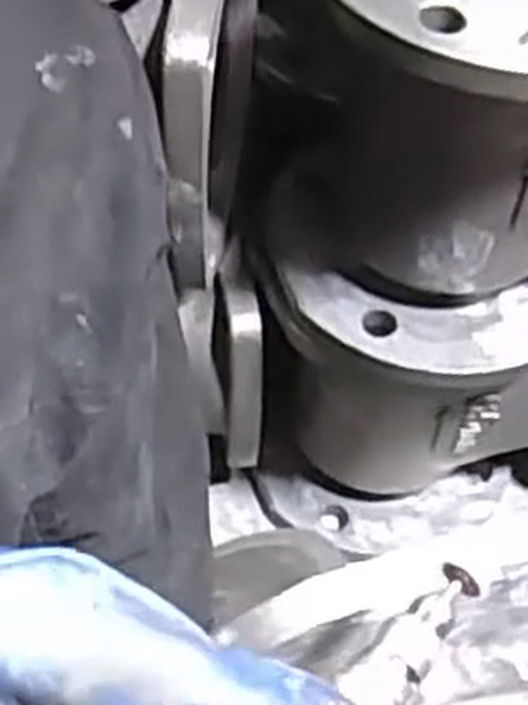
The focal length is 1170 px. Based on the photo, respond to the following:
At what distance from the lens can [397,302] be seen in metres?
0.573

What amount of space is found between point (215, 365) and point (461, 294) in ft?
0.491

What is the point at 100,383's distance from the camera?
0.366 metres

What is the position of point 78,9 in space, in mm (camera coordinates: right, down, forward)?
(-54, -100, 345)

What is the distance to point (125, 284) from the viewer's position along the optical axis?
1.183ft

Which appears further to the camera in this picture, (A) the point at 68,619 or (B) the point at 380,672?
(B) the point at 380,672

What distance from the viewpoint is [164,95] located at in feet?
1.492

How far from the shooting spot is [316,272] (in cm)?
59.0

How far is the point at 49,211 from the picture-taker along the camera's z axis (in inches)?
13.65

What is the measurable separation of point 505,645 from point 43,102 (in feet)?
0.680

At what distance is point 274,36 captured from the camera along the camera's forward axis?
2.295 ft

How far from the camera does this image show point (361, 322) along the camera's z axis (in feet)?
1.884

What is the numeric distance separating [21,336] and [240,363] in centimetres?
29.1

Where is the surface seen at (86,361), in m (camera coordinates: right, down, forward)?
(-0.054, 0.003, 0.363)

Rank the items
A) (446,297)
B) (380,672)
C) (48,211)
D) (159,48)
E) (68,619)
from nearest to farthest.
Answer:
(68,619) < (380,672) < (48,211) < (159,48) < (446,297)

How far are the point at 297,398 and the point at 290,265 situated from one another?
0.125 metres

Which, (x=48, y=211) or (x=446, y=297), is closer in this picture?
(x=48, y=211)

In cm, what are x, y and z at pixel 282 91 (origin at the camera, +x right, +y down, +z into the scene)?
(1.1, -15.5, 69.9)

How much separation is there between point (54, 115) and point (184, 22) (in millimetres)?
121

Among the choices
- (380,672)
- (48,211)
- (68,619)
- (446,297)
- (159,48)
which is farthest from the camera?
(446,297)

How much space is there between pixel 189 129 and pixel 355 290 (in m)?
0.148

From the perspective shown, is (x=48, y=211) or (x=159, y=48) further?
(x=159, y=48)

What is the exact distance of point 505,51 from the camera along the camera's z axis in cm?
41.7
